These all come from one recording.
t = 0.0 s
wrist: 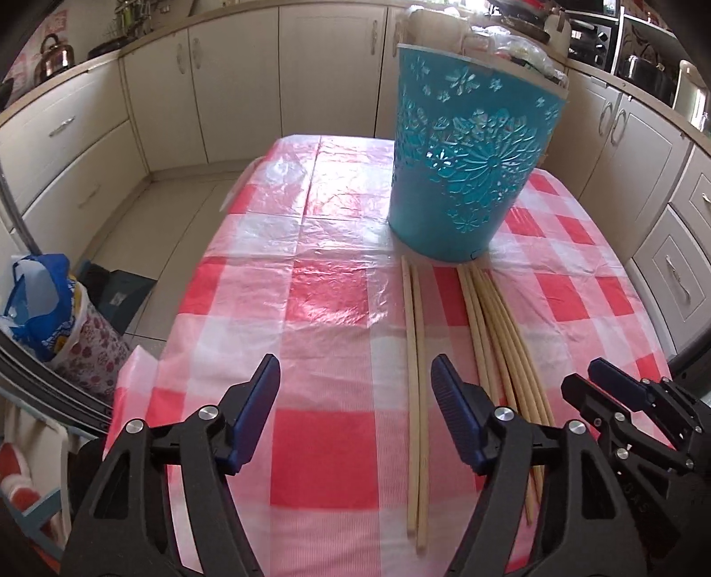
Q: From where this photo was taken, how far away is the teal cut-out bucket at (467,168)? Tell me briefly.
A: That's 157 mm.
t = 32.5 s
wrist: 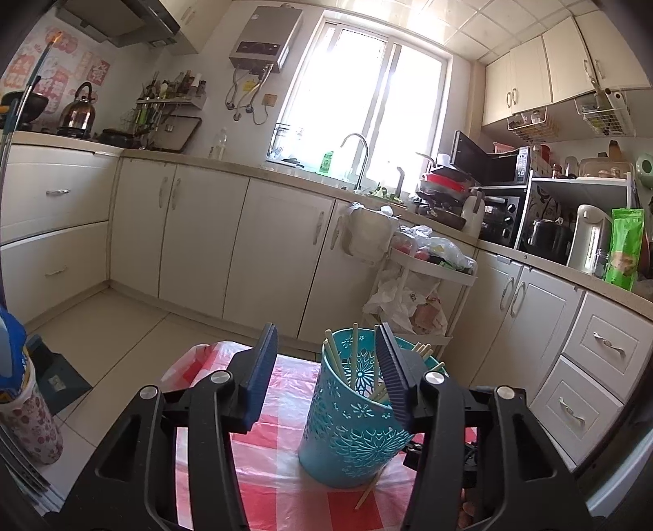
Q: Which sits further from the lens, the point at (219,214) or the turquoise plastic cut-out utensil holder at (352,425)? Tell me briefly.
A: The point at (219,214) sits farther back.
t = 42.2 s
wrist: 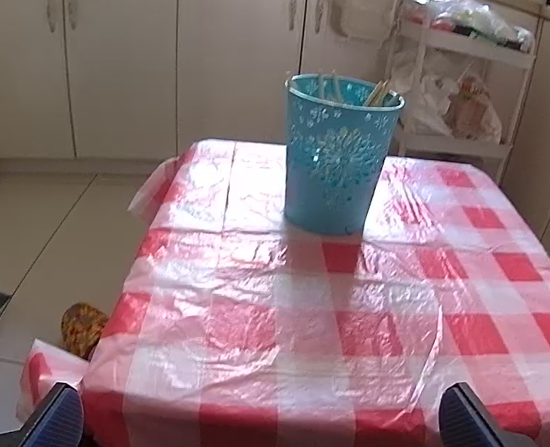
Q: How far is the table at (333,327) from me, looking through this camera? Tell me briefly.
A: About 396 mm from the camera.
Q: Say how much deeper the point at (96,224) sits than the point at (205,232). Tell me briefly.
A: It's 769 mm farther away.
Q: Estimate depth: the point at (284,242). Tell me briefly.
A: 504 mm from the camera.
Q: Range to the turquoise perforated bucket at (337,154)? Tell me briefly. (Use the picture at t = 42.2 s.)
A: The turquoise perforated bucket at (337,154) sits about 470 mm away.
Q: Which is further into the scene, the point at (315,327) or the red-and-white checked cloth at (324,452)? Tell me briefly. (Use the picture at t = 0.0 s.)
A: The point at (315,327) is further.
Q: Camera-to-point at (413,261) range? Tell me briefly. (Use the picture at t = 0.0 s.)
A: The point at (413,261) sits about 229 mm away.
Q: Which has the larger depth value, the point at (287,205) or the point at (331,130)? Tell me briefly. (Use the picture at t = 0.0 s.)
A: I think the point at (331,130).
